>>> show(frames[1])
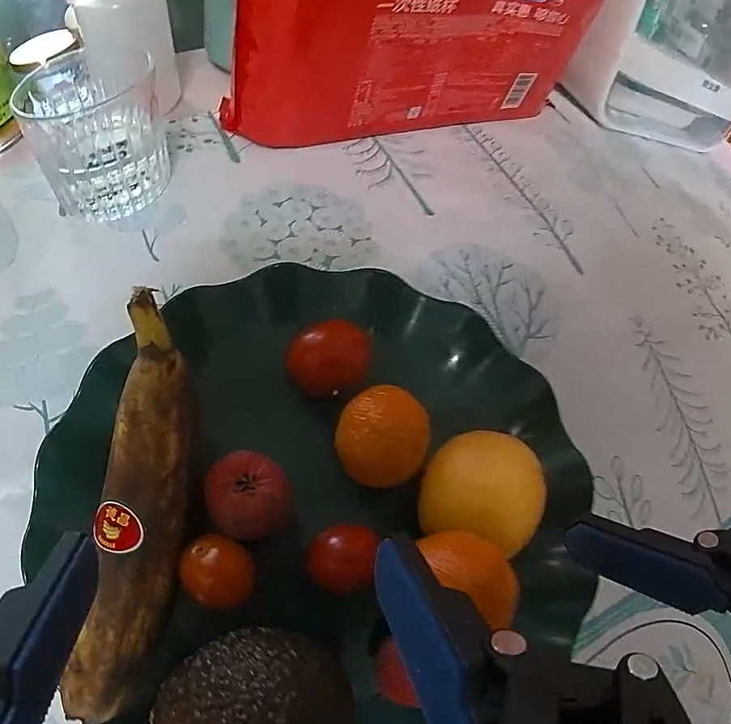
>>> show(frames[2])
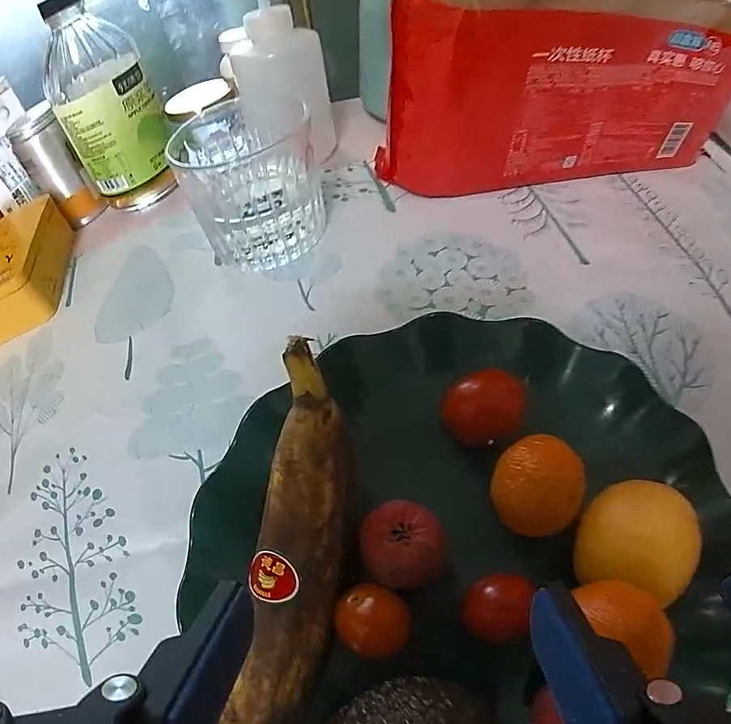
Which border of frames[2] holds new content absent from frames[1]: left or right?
Left.
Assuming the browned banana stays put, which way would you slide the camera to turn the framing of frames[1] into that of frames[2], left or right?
Left.
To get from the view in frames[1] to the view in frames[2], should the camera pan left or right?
Left.
